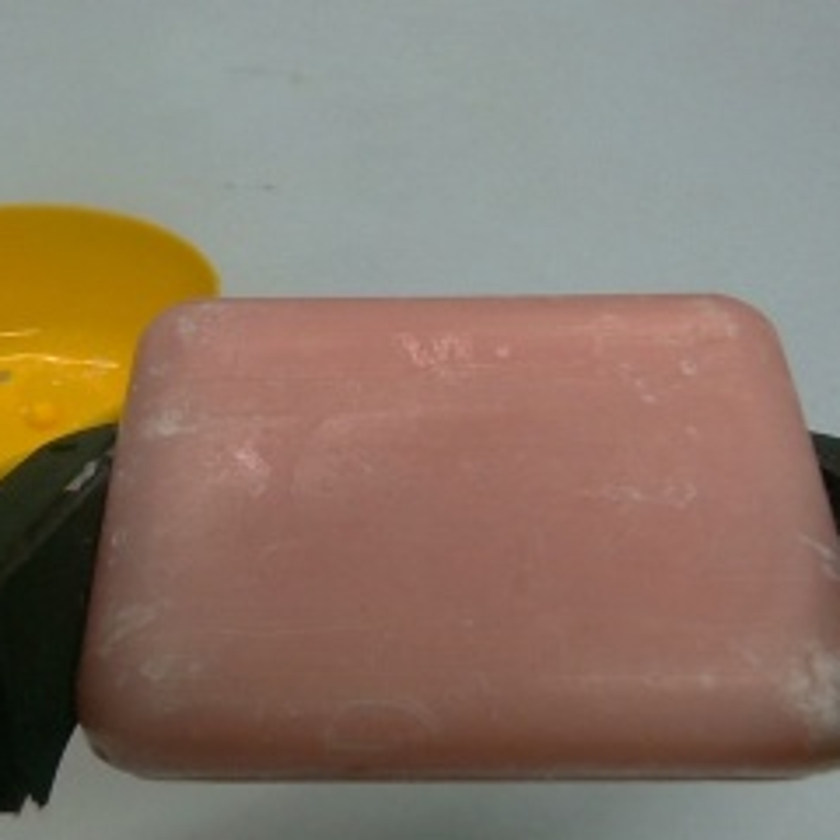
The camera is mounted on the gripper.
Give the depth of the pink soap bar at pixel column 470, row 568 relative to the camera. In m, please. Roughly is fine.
Close to 0.07 m.
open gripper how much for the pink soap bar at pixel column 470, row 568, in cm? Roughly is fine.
I'd say 5 cm.
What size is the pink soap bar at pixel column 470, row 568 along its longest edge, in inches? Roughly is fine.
My estimate is 3 in.
